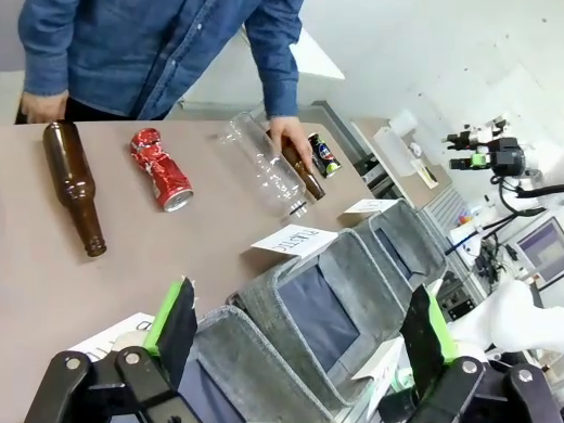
<question>I'd like the distance from the camera to pixel (502, 33). Answer in m. Return JSON.</question>
<answer>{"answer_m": 2.820}</answer>
<question>How long would a straight line from pixel (135, 319) to the red can at (161, 169) be, in m? Return JSON.</question>
<answer>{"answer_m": 0.239}</answer>
<question>Next, the distance between pixel (286, 421) and pixel (502, 33). Answer in m. Return JSON.</question>
<answer>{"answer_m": 3.551}</answer>
<question>Do you think pixel (405, 232) or the red can at (161, 169) is closer to the camera? Return JSON.</question>
<answer>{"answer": "red can at (161, 169)"}</answer>
<question>What distance separates pixel (220, 411) from the camera, in m? Return JSON.</question>
<answer>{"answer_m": 0.453}</answer>
